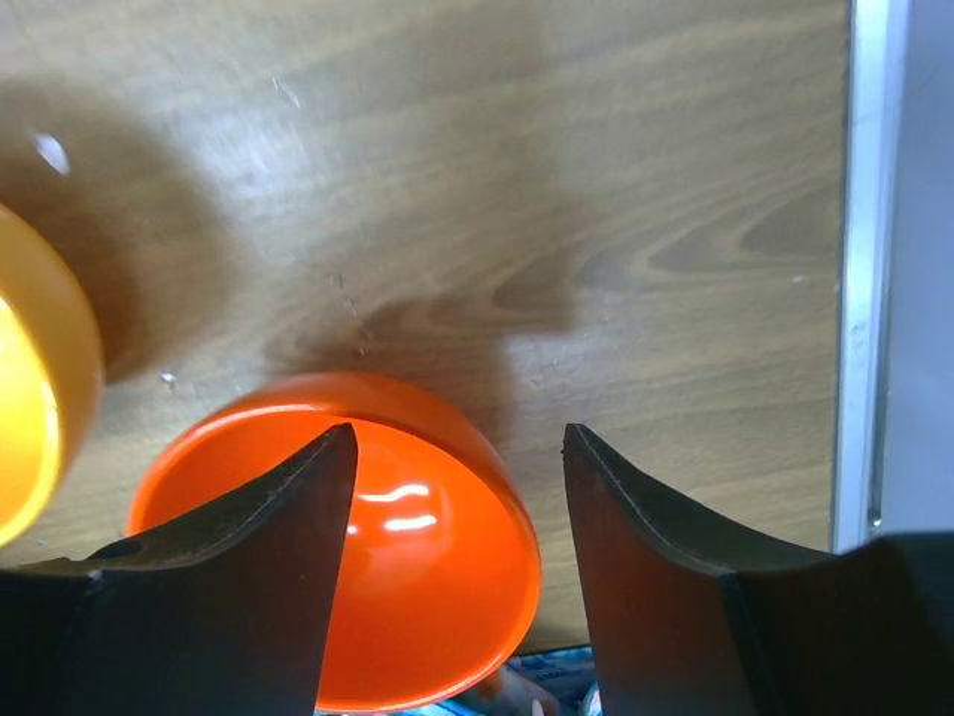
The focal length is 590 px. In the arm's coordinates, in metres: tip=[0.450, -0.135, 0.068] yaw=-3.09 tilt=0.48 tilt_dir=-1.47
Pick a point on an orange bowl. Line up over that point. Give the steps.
Orange bowl: at (438, 581)
Where the gripper would land: (457, 438)
Gap right in the image: about -0.010 m
Gap up in the image: about -0.071 m
Image right, in the arm's axes = (cos(yaw), sin(yaw)) = (cos(-3.09), sin(-3.09)) = (-0.999, -0.052)
Image up, in the arm's axes = (-sin(yaw), cos(yaw)) = (0.052, -0.999)
Move = gap right * image right + gap up * image up = -0.010 * (-0.999, -0.052) + (-0.071) * (0.052, -0.999) = (0.006, 0.071) m
Target = tip + move = (0.450, -0.135) + (0.006, 0.071) = (0.456, -0.064) m
Distance to move = sqrt(0.006^2 + 0.071^2) = 0.071 m
Lined up to begin with (within 0.02 m)? 0.071 >= 0.02, so no
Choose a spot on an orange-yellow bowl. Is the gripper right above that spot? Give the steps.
Orange-yellow bowl: at (51, 354)
Where the gripper would land: (457, 438)
Gap right in the image: about -0.097 m
Gap up in the image: about 0.025 m
Image right, in the arm's axes = (cos(yaw), sin(yaw)) = (cos(-3.09), sin(-3.09)) = (-0.999, -0.052)
Image up, in the arm's axes = (-sin(yaw), cos(yaw)) = (0.052, -0.999)
Move = gap right * image right + gap up * image up = -0.097 * (-0.999, -0.052) + 0.025 * (0.052, -0.999) = (0.098, -0.020) m
Target = tip + move = (0.450, -0.135) + (0.098, -0.020) = (0.548, -0.155) m
Distance to move = sqrt(0.098^2 + (-0.020)^2) = 0.100 m
Lined up (within 0.02 m)? 0.100 >= 0.02, so no
